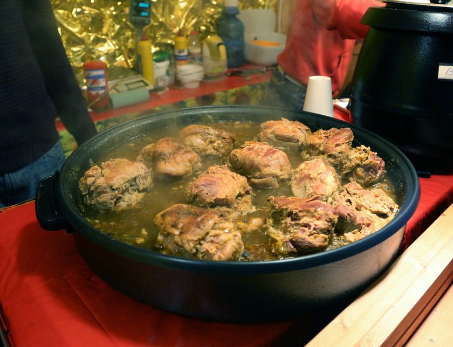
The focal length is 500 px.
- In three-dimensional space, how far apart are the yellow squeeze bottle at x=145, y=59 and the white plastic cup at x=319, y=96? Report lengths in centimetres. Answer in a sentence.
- distance from the yellow squeeze bottle at x=145, y=59 to the white plastic cup at x=319, y=96 is roughly 77.1 cm
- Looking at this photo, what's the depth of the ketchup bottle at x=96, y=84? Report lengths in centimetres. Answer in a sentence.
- The distance from the camera to the ketchup bottle at x=96, y=84 is 150.6 cm.
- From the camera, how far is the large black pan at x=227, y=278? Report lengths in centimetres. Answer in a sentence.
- In this image, the depth of the large black pan at x=227, y=278 is roughly 70.9 cm.
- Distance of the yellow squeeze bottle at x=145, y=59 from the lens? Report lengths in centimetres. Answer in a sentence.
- The yellow squeeze bottle at x=145, y=59 is at a depth of 169.2 cm.
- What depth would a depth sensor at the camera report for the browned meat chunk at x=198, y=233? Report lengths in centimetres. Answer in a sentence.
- The camera is separated from the browned meat chunk at x=198, y=233 by 76.8 cm.
